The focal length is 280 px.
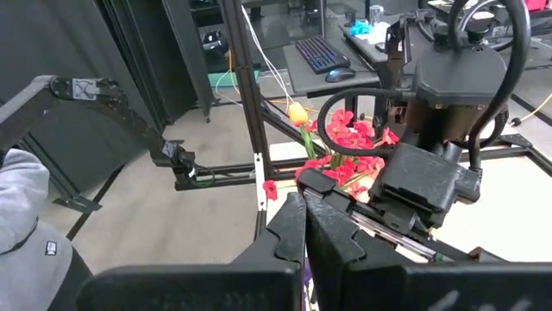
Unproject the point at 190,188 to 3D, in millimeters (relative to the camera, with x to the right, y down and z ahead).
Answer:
(-274, 101, 836)

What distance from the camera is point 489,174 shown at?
0.728m

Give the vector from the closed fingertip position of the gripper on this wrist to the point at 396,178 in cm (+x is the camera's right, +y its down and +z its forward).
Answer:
(7.3, -0.2, 9.4)

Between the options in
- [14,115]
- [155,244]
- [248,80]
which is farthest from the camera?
[155,244]

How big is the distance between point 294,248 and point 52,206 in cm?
267.9

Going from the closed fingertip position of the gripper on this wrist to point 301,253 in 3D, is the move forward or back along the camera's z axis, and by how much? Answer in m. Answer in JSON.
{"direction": "back", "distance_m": 0.047}

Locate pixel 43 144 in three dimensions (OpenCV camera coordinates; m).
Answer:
(-1.545, -0.067, 1.790)

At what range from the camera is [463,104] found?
0.658 ft

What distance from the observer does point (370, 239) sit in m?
0.068

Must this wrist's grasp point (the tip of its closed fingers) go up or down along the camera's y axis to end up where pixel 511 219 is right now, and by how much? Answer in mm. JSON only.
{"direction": "down", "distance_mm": 127}

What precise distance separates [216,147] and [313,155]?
2009mm

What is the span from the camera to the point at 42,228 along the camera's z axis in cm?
63.8

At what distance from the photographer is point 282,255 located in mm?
61

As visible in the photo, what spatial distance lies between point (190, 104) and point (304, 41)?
6.109 feet

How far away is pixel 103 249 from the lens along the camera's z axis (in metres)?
1.691

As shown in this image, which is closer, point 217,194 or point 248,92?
point 248,92

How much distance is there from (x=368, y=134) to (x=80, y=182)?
228.6 centimetres

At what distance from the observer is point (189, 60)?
2.522 meters

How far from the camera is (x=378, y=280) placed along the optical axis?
0.045 m

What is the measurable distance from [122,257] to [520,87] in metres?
3.523

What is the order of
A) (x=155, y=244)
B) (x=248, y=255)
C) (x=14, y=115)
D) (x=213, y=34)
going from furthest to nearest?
(x=213, y=34) → (x=155, y=244) → (x=14, y=115) → (x=248, y=255)

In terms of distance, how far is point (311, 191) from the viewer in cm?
25.9

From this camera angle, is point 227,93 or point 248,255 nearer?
point 248,255

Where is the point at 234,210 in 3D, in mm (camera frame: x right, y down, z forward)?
(-306, 357, 1808)

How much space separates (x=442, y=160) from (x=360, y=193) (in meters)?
0.228

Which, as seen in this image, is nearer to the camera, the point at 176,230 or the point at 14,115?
the point at 14,115

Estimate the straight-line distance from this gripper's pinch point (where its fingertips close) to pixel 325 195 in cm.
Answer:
15.3
